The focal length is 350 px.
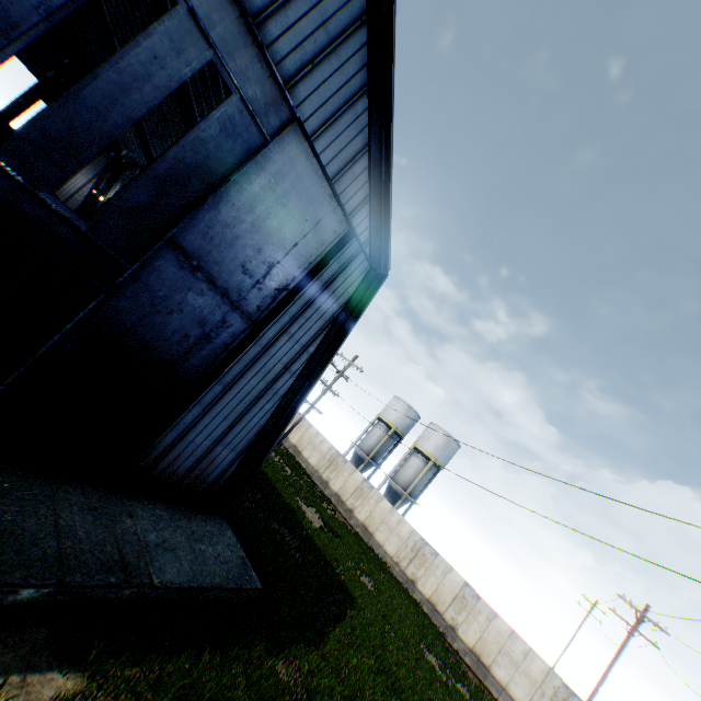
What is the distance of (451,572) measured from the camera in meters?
25.8

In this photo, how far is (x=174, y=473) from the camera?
11414 mm

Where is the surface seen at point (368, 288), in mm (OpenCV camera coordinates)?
(685, -2346, 13289)

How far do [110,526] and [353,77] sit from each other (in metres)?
13.1

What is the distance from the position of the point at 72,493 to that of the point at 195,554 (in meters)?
3.72

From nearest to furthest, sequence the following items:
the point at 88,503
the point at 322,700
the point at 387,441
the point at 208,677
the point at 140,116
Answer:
the point at 140,116, the point at 208,677, the point at 88,503, the point at 322,700, the point at 387,441

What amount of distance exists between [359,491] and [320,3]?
31.5 metres

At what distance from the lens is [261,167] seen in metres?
8.88

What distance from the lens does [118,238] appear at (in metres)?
7.51

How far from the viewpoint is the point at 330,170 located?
10172 millimetres

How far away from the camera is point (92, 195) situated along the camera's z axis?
142 ft

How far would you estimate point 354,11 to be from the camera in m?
8.68

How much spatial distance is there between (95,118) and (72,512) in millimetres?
8398

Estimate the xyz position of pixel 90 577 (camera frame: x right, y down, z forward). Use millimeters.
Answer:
(-5276, 4610, 7109)

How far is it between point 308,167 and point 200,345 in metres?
5.83

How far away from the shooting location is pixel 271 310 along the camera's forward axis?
10.8 metres

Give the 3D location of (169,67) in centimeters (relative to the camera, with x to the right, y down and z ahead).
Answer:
(-352, -550, 681)

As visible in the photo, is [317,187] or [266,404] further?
[266,404]

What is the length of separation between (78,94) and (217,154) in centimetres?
253

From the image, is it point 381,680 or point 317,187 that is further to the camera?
point 381,680

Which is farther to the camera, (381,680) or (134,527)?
(381,680)

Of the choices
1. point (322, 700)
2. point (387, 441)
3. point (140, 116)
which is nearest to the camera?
point (140, 116)

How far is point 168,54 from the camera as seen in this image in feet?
22.0
